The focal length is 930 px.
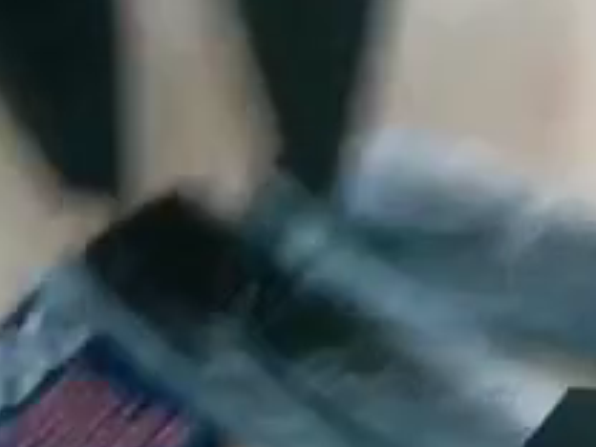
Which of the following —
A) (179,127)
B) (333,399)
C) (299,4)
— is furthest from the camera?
(179,127)

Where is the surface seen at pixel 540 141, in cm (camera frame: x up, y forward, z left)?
(1.6, 17.8, -4.7)

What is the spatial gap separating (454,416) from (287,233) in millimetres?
45

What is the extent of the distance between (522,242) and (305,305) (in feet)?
0.131

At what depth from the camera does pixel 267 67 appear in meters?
0.130

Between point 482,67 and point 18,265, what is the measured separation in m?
0.094

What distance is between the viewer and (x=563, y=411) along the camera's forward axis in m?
0.090

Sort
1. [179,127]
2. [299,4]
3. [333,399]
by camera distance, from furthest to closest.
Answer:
[179,127] > [333,399] > [299,4]

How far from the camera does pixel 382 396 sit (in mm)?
152

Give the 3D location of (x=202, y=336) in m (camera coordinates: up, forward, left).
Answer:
(-0.019, 0.162, 0.015)

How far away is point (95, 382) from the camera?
15.7cm

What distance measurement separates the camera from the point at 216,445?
0.156 m

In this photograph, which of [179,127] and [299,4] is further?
[179,127]

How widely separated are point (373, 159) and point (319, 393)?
4.9 centimetres

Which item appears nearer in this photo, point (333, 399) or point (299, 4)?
point (299, 4)

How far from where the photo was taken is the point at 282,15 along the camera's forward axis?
128mm

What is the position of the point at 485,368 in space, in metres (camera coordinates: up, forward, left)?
(-0.025, 0.155, -0.032)

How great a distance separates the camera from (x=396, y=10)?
0.198 m

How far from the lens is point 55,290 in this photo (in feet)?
0.557

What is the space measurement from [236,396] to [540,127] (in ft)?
0.253

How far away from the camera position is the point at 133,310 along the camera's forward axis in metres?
0.165

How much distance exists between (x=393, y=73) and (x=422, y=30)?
1.3cm
